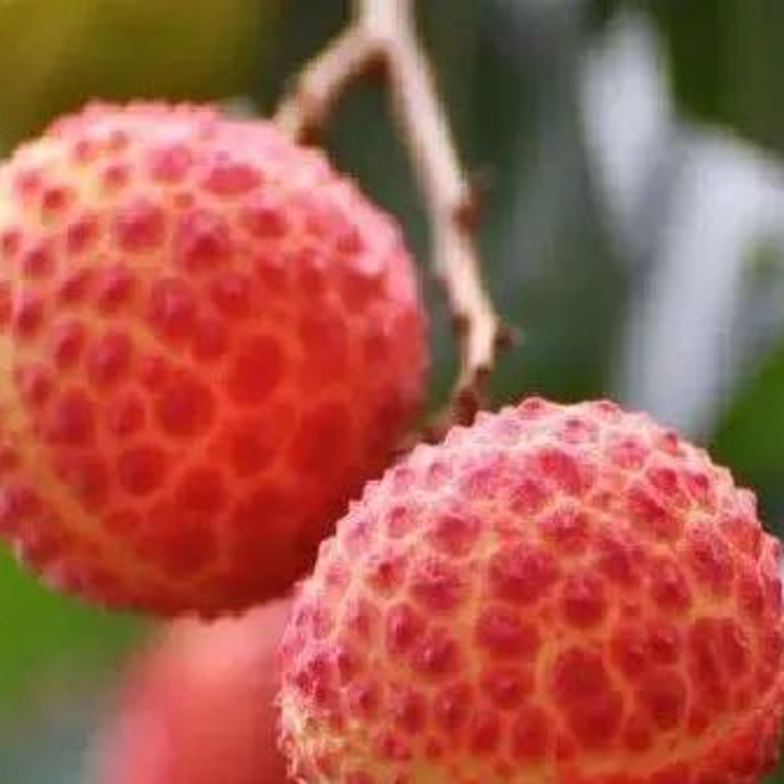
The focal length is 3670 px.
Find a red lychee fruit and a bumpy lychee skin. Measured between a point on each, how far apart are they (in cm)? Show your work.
Red lychee fruit: pixel (537, 670), depth ≈ 21.6 cm
Bumpy lychee skin: pixel (173, 355), depth ≈ 24.4 cm
Offset in the image plane ≈ 2.9 cm
Depth offset = 24.4 - 21.6 = 2.8 cm
Straight-line distance = √(offset in the image plane² + depth offset²) = √(2.9² + 2.8²) = 4.0 cm
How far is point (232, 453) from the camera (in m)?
0.244
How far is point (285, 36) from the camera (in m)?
0.307
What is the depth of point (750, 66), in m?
0.300
